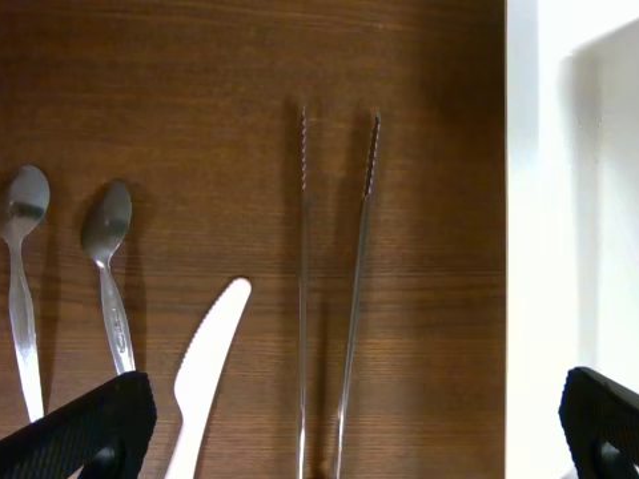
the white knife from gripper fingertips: 17 centimetres
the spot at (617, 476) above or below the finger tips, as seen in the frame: below
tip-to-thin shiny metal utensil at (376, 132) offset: right 1 centimetre, then up 2 centimetres, then forward 18 centimetres
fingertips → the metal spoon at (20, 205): 23 centimetres
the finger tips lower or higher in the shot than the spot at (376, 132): lower
